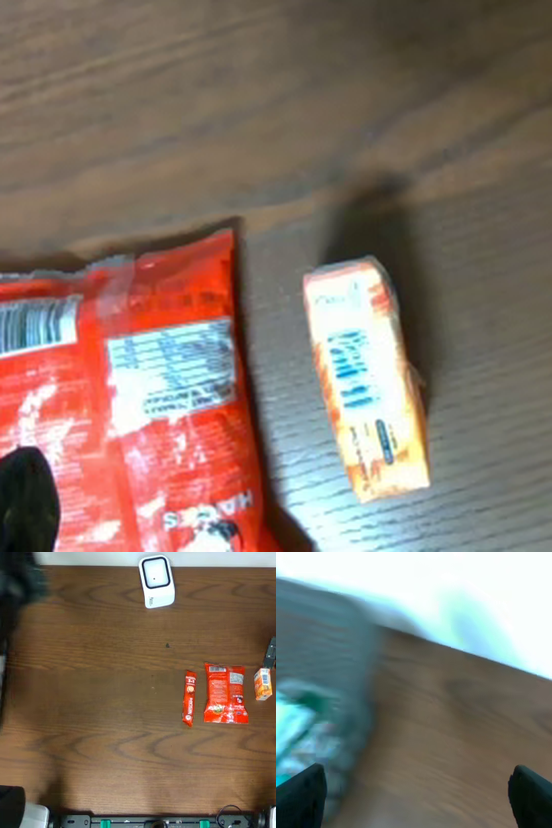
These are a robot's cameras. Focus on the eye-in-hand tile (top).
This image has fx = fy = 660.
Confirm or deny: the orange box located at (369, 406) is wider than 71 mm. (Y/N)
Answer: N
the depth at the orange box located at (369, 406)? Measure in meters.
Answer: 0.208 m
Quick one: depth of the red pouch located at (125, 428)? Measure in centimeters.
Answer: 23.3 cm
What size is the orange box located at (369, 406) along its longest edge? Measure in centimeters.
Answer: 7.6 cm
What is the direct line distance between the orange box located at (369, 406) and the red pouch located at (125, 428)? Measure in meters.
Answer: 0.091 m
